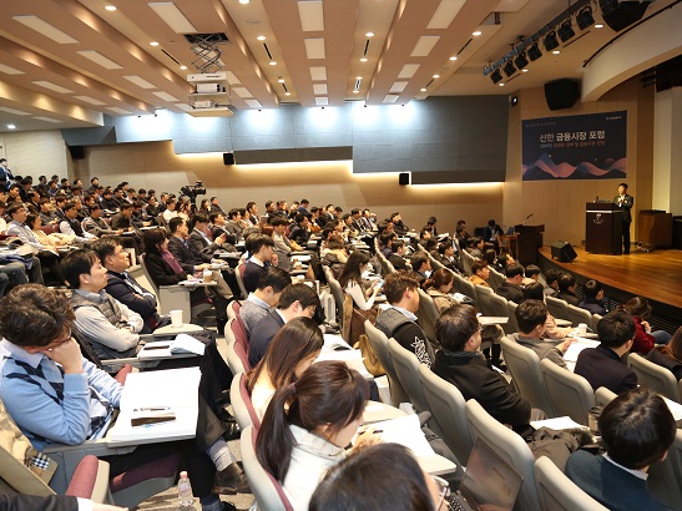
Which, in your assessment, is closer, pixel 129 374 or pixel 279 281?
pixel 129 374

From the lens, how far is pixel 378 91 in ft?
50.9

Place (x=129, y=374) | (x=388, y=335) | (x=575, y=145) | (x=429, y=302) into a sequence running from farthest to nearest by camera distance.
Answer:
(x=575, y=145) → (x=429, y=302) → (x=388, y=335) → (x=129, y=374)

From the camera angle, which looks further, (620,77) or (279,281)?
(620,77)

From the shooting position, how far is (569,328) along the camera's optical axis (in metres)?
5.06

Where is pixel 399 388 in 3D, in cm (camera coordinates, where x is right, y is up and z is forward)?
(36, -82, 379)

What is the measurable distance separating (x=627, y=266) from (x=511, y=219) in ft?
20.8

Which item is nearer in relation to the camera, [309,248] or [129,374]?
[129,374]

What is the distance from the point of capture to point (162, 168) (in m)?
19.2

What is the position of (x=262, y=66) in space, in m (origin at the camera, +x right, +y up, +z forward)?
(-1.71, 4.11, 13.47)

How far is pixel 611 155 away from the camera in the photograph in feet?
51.5

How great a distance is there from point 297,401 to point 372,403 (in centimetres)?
113

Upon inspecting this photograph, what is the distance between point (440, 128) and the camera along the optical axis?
59.8ft

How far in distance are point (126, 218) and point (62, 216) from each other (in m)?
1.30

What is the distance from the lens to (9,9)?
7536 millimetres

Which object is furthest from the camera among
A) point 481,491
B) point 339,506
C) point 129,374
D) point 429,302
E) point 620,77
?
point 620,77

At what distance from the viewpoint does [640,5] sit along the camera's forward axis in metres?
7.90

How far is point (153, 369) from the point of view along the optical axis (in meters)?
3.51

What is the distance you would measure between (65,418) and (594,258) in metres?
12.4

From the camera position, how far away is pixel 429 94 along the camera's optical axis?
17137 mm

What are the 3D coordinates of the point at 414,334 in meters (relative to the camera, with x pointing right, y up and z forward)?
(0.45, -0.49, 3.78)

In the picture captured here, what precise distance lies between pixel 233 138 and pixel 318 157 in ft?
8.49

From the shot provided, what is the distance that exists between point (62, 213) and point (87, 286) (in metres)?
7.84
